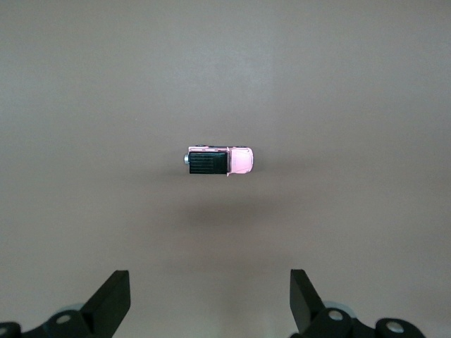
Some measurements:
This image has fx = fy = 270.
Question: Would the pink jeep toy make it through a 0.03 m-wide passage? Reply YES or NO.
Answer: NO.

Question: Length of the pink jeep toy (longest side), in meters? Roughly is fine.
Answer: 0.13

